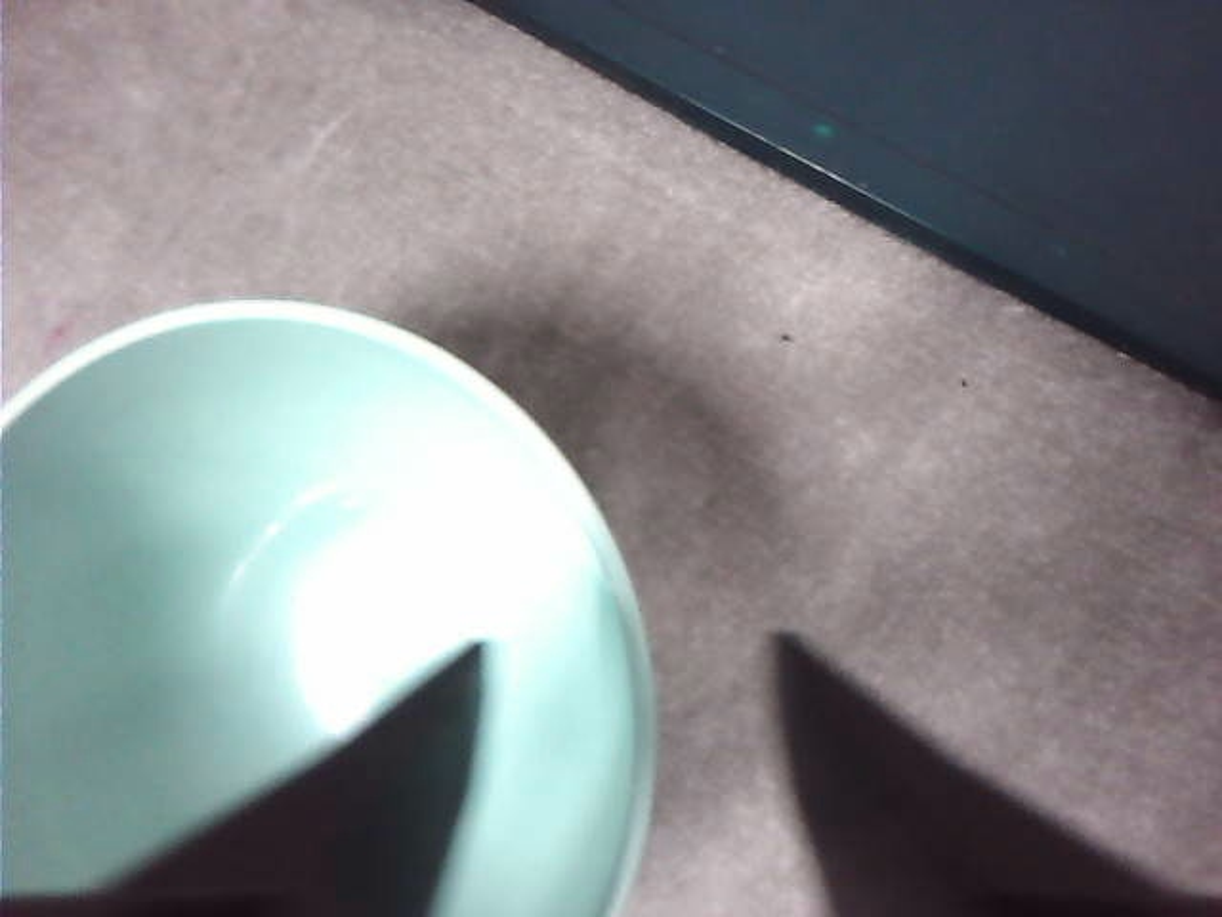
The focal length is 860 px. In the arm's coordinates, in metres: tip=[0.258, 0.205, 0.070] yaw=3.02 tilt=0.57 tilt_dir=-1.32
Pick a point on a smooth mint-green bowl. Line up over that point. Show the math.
Smooth mint-green bowl: pixel (273, 505)
Where the gripper would land: (633, 663)
Error right in the picture ≈ -0.077 m
Error up in the picture ≈ 0.025 m
Picture right, in the arm's axes = (cos(yaw), sin(yaw)) = (cos(3.02), sin(3.02)) = (-0.993, 0.121)
Picture up, in the arm's axes = (-sin(yaw), cos(yaw)) = (-0.121, -0.993)
Move = error right × picture right + error up × picture up = -0.077 × (-0.993, 0.121) + 0.025 × (-0.121, -0.993) = (0.073, -0.034) m
New position = tip + move = (0.258, 0.205) + (0.073, -0.034) = (0.331, 0.171) m
Distance to move = √(0.073² + (-0.034)²) = 0.081 m
Lined up before the move (within 0.02 m)? 0.081 ≥ 0.02, so no
